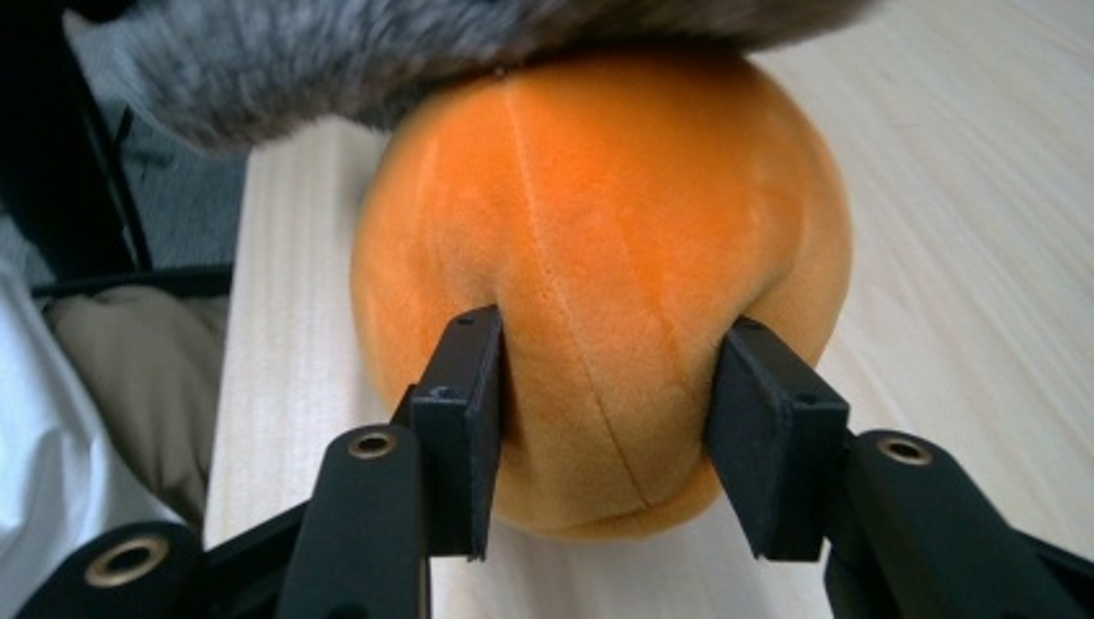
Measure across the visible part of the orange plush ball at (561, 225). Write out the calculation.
Physical span ≈ 6.3 cm
Opposite edges: (437, 101), (711, 374)
Span in the image = sqrt((711 - 437)^2 + (374 - 101)^2) = 387 px
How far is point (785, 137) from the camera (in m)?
0.096
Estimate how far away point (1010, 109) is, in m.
0.316
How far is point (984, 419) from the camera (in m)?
0.200
